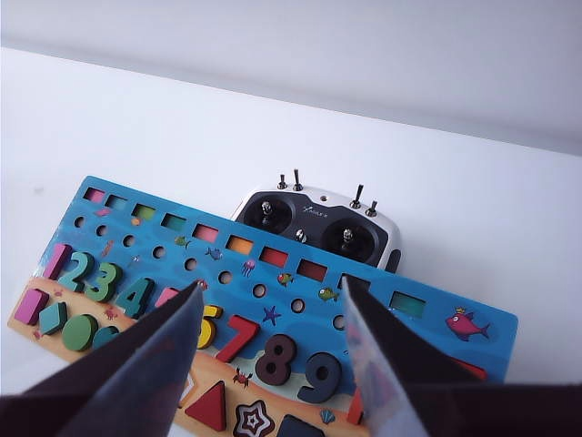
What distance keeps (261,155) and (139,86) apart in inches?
11.36

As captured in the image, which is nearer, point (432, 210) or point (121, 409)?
point (121, 409)

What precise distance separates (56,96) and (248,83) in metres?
0.343

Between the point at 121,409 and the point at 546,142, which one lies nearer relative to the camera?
the point at 121,409

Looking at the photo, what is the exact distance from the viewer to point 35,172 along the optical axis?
608 millimetres

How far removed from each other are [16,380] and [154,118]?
0.406 m

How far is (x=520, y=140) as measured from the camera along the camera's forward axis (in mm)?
529

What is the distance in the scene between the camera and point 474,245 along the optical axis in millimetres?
441

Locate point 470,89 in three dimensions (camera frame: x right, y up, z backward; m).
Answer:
(0.215, 0.157, -0.511)

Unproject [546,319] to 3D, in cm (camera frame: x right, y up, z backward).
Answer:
(23.1, -9.4, -38.3)

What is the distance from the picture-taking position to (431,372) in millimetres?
81

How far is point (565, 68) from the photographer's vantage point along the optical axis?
44.4 centimetres

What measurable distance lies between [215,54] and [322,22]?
0.198 m

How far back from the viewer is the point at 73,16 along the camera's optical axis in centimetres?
69.8

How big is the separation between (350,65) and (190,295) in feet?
1.681

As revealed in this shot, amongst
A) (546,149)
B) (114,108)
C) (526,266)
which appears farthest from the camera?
(114,108)

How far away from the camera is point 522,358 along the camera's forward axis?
0.364 metres

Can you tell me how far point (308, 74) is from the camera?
595 mm

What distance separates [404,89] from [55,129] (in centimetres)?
53.8

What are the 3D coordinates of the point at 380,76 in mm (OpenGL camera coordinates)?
(112, 186, -548)

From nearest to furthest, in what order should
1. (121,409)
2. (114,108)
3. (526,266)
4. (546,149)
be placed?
(121,409) < (526,266) < (546,149) < (114,108)

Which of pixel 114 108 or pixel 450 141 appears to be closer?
pixel 450 141

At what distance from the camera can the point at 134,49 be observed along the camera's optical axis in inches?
27.73
